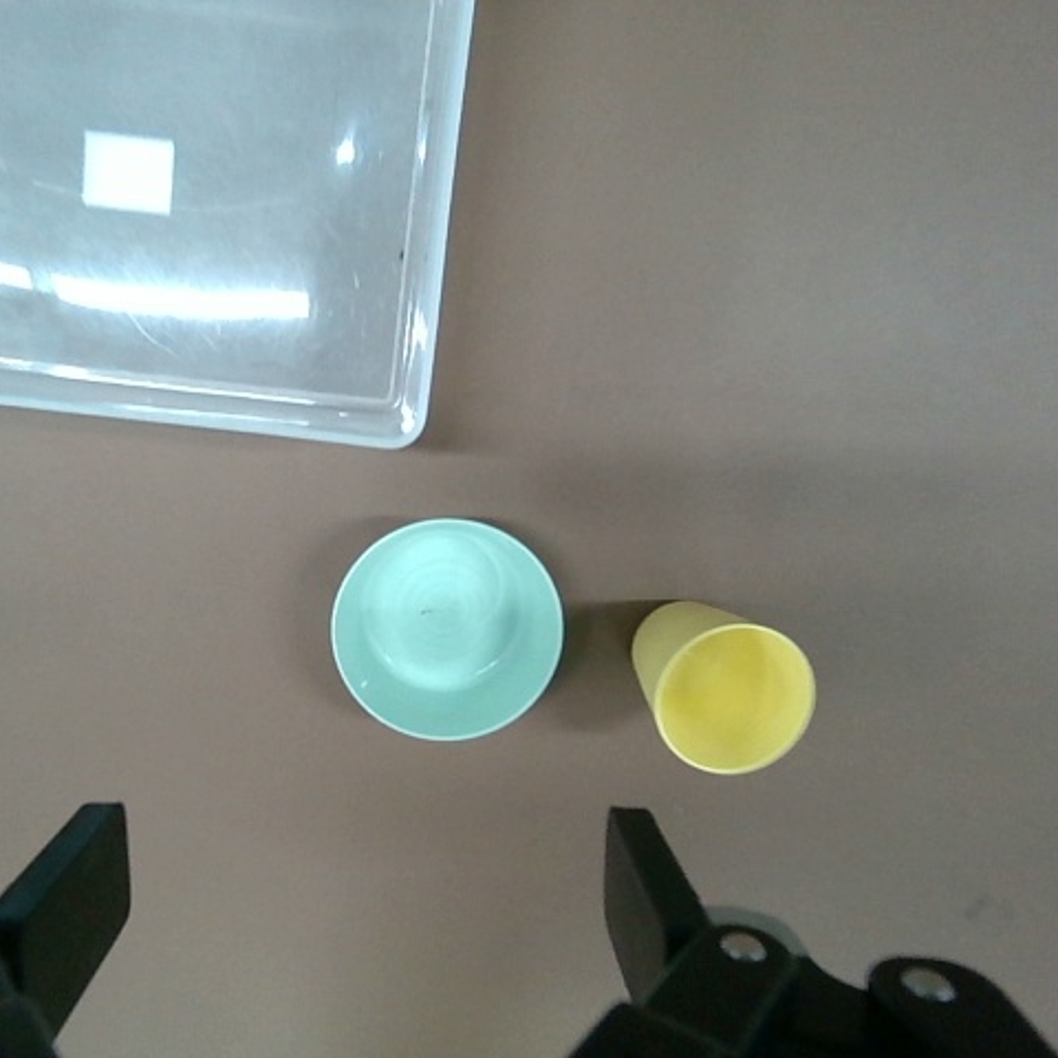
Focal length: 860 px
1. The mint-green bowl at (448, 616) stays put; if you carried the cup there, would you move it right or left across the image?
Left
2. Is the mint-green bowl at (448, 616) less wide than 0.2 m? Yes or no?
Yes
